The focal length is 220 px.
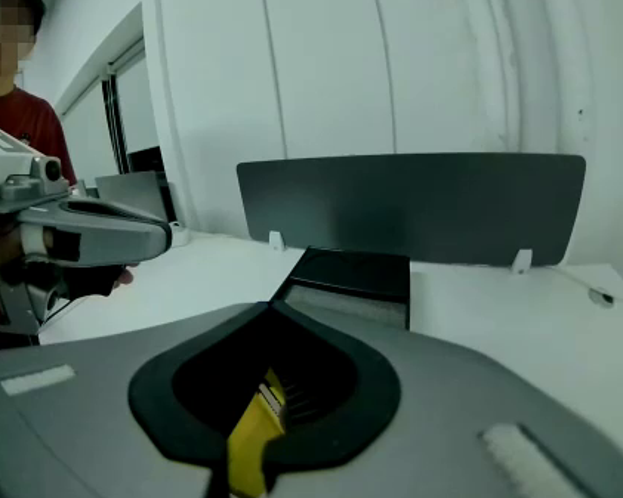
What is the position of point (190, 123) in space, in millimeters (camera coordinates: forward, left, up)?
(641, 434, 445)

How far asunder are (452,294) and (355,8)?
67.0 cm

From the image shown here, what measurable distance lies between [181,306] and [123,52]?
151.0 cm

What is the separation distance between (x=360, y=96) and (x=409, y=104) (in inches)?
4.68

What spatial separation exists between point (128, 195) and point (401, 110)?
1.18 meters

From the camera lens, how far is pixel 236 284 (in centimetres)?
50.0

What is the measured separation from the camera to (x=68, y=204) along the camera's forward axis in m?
0.11

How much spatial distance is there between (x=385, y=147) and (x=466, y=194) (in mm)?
224

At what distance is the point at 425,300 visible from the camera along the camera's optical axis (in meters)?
0.42

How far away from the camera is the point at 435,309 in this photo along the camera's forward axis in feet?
1.31

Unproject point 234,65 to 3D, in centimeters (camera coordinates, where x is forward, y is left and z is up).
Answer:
(49.3, 21.6, 54.2)

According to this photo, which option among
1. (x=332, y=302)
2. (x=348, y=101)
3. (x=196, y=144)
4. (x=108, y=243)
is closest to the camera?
(x=108, y=243)

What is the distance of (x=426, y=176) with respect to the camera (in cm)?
40.3

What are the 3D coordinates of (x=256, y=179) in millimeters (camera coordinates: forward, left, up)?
(534, 137, 175)

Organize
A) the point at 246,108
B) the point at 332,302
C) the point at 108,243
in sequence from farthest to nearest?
the point at 246,108, the point at 332,302, the point at 108,243

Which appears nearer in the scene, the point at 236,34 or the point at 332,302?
the point at 332,302

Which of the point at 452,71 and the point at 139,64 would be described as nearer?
the point at 452,71

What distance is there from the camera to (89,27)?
0.48 metres

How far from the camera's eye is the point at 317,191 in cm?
49.8

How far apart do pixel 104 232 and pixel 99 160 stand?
2.01 m

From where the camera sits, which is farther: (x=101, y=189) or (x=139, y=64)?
(x=101, y=189)

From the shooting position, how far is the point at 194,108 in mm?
603

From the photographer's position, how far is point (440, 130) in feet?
1.49
